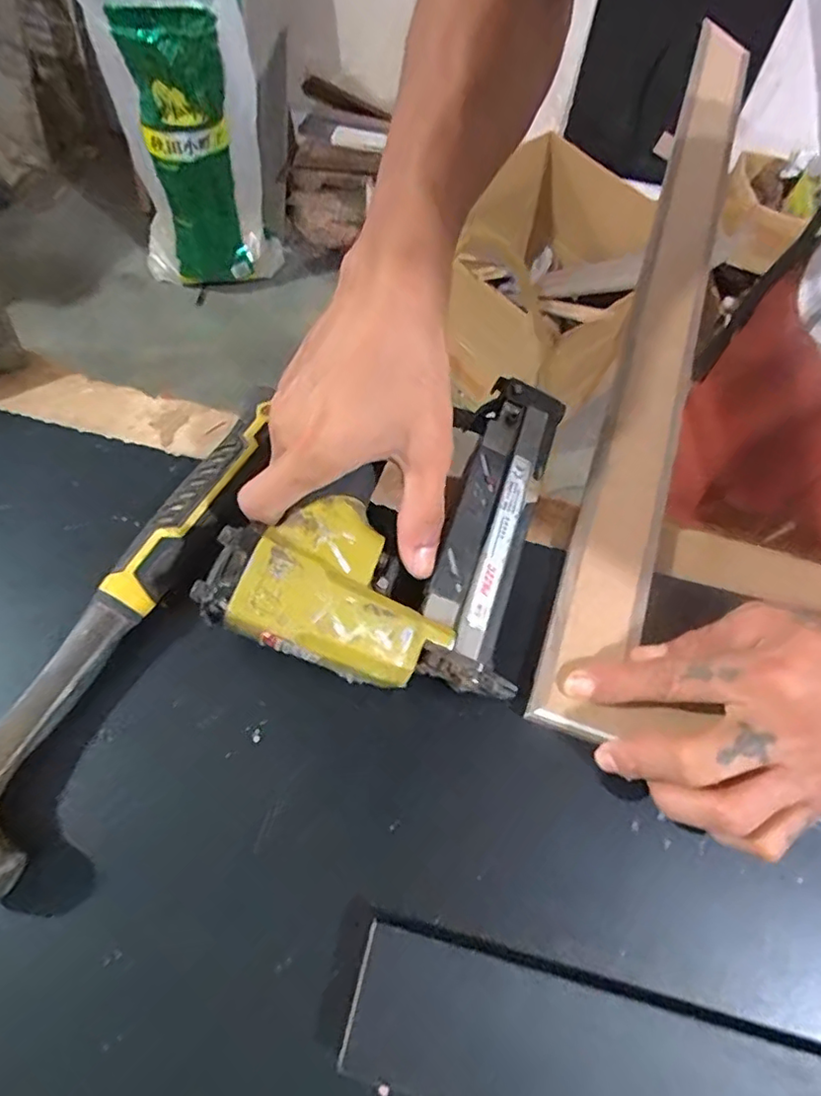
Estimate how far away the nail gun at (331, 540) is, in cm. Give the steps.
Endpoints: (194, 601), (562, 405)
Real size ~ 21.8 cm
Size in the image = sqrt((562 - 194)**2 + (601 - 405)**2) = 417 px
Focal length ~ 590 px
Distance from the camera = focal length * real size / size in the image = 590 * 21.8 / 417 = 30.8 cm
